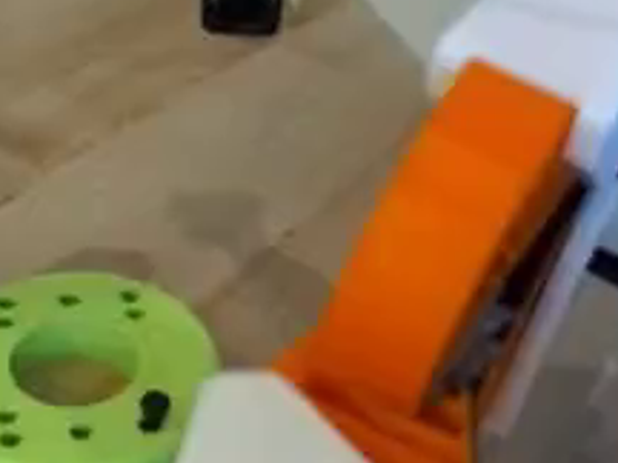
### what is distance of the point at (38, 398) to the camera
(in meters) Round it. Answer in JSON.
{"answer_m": 0.35}

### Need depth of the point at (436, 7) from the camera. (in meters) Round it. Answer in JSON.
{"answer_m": 0.27}

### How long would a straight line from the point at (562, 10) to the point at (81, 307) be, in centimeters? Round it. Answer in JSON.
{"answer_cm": 23}

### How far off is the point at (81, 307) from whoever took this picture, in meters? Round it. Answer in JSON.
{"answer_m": 0.36}

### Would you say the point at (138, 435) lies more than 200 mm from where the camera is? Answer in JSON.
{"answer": true}

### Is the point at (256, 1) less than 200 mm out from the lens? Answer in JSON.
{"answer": false}

